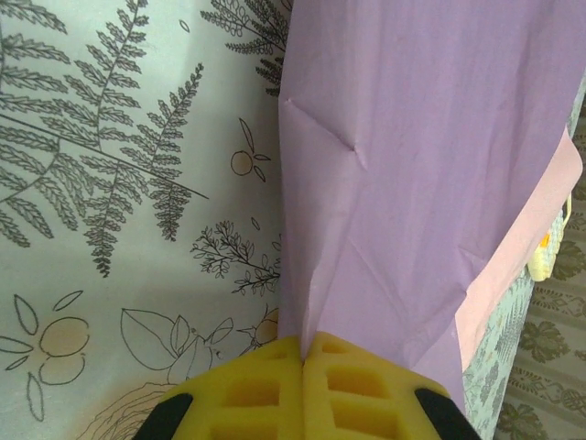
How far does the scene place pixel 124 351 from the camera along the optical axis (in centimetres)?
9.7

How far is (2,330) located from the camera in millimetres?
77

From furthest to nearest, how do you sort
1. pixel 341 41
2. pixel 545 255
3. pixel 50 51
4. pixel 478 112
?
pixel 545 255 > pixel 478 112 > pixel 341 41 > pixel 50 51

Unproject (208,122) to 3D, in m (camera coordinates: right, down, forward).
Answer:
(-0.025, -0.028, 0.103)

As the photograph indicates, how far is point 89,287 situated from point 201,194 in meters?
0.038

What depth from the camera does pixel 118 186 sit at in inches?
3.48

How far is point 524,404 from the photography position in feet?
1.913

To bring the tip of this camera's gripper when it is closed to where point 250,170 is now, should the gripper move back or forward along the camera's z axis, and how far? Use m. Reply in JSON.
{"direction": "forward", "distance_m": 0.024}

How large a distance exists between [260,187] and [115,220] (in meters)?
0.048

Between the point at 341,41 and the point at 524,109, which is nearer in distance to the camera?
the point at 341,41

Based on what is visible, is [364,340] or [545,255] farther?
[545,255]

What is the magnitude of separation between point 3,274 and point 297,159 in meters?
0.071

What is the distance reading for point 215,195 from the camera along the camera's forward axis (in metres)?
0.109

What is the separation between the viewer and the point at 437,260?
0.199 m

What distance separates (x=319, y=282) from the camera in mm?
89

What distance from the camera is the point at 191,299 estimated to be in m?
0.110

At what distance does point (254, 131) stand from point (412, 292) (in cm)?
12.5

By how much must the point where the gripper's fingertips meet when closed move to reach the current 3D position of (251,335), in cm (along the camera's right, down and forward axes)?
(-1.8, 0.8, 3.7)

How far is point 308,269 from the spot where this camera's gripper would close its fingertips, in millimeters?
23

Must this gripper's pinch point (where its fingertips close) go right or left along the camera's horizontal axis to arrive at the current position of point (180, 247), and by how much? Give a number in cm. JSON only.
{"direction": "left", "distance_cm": 3.5}

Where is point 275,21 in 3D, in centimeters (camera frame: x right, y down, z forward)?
(-0.7, -6.4, 11.4)

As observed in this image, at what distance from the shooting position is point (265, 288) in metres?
0.132

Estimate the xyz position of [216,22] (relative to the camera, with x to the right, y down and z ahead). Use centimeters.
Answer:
(-2.2, -5.5, 9.9)

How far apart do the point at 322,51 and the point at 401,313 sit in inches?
5.38

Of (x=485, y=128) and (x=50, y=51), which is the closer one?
(x=50, y=51)

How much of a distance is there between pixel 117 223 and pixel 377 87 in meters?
0.108

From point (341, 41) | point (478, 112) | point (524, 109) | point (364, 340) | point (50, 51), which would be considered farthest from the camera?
point (524, 109)
